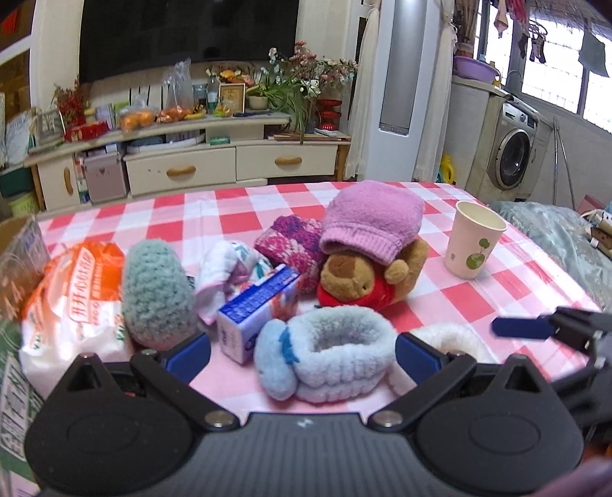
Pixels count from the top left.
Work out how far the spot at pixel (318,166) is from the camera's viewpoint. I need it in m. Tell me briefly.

Looking through the camera, the spot at pixel (318,166) is about 1.272 m away.

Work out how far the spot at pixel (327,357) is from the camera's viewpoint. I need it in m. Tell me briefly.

Looking through the camera, the spot at pixel (327,357) is about 0.160 m away.

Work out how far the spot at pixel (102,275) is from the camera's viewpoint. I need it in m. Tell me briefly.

Looking through the camera, the spot at pixel (102,275) is about 0.167 m away.

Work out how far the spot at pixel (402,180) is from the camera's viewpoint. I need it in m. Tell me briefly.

Looking through the camera, the spot at pixel (402,180) is about 1.285 m away.

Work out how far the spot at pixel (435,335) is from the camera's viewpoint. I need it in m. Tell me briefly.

Looking through the camera, the spot at pixel (435,335) is about 0.175 m away.

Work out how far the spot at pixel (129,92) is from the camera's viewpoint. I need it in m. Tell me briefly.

Looking through the camera, the spot at pixel (129,92) is about 0.957 m away.

